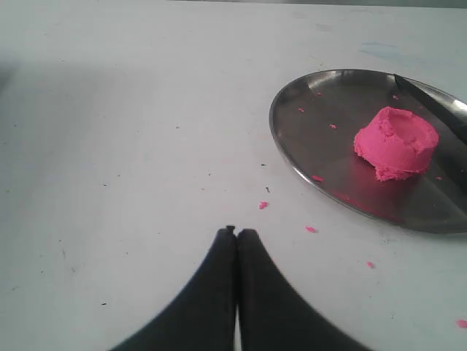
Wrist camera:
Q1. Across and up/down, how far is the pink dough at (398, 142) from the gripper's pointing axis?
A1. Right: 149 mm, then down: 29 mm.

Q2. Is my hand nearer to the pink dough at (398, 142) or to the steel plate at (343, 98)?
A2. The pink dough.

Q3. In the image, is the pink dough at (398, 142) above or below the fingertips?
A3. Above.

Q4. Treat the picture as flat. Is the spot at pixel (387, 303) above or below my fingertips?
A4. Below.

